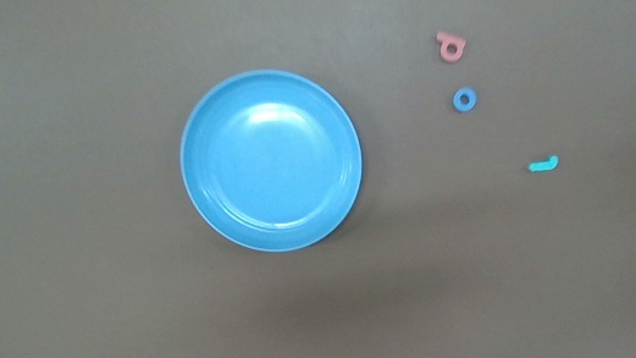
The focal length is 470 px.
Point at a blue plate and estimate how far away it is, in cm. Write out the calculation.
Pixel: (271, 155)
Opposite edges: (271, 71), (271, 251)
Size in the image = 251 − 71 = 180 px
True size ≈ 19.6 cm
Depth = focal length × true size / size in the image = 470 × 19.6 / 180 = 51.2 cm
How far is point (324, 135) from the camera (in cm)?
52.6
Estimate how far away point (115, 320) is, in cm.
58.8
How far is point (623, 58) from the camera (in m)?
0.521
